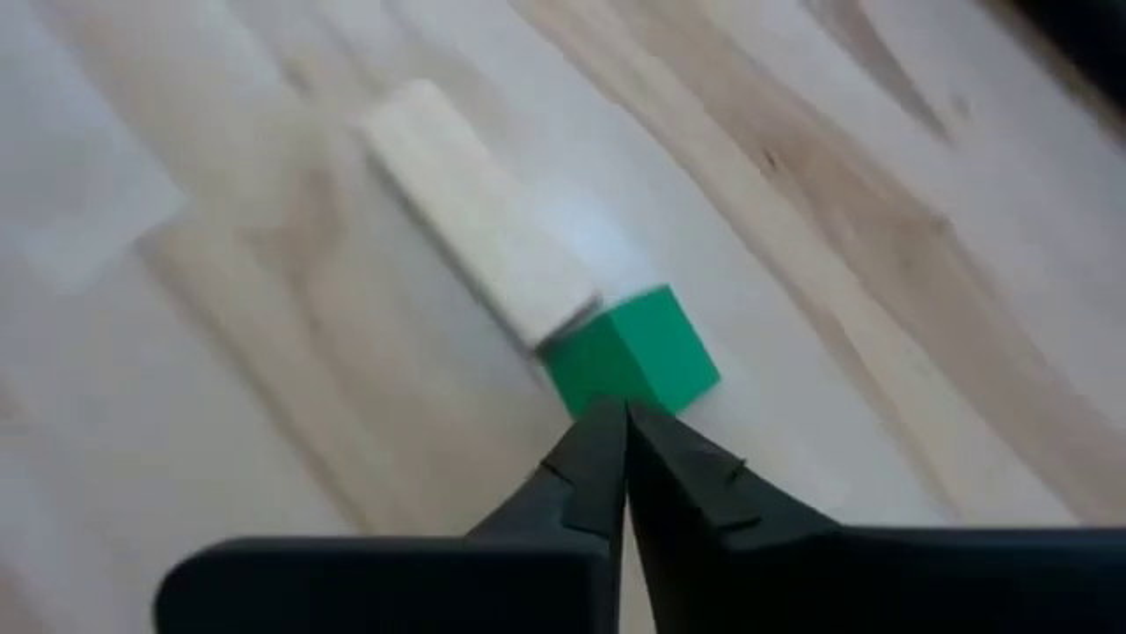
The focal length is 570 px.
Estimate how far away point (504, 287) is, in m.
0.157
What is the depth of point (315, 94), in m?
0.167
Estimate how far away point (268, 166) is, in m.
0.164
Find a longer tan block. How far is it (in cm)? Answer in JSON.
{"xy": [477, 212], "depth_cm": 16.1}
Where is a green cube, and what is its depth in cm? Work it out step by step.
Location: (632, 358)
Edge pixels: (566, 402), (694, 332)
Span in the image = √((694 - 566)² + (402 - 332)²) = 146 px
True span ≈ 3.9 cm
Depth = focal length · true span / span in the image = 570 · 3.9 / 146 = 15.2 cm
